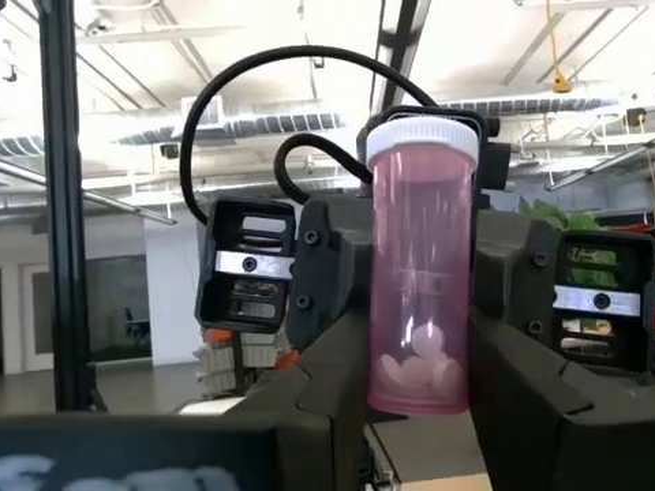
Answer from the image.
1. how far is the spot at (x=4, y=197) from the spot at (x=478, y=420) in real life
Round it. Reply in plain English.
The straight-line distance between the spot at (x=478, y=420) and the spot at (x=4, y=197) is 636 centimetres.
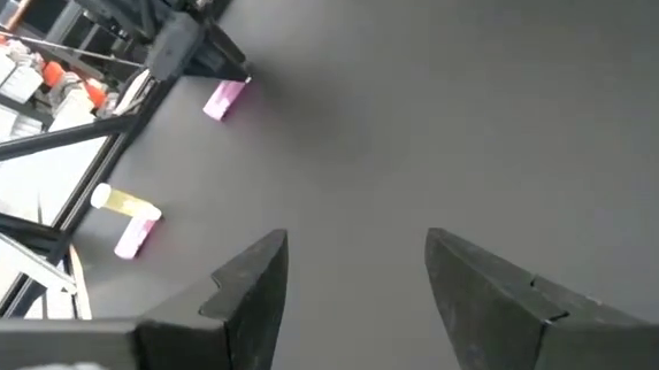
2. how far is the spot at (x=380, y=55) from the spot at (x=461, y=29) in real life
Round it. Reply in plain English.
The straight-line distance between the spot at (x=461, y=29) and the spot at (x=380, y=55) is 7 centimetres.
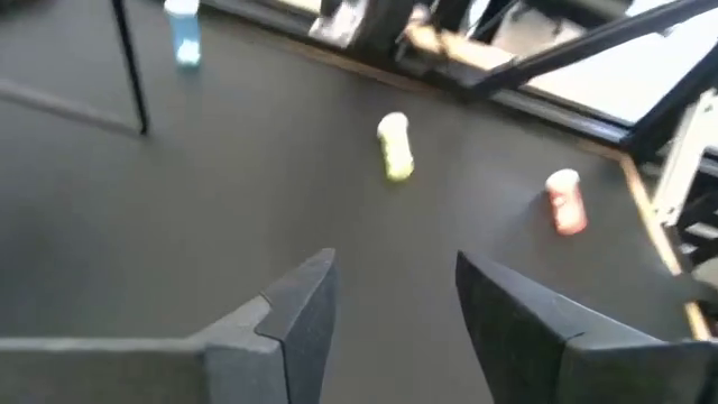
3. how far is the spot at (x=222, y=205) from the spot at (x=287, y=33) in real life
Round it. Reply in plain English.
The straight-line distance between the spot at (x=287, y=33) and the spot at (x=222, y=205) is 26 centimetres.
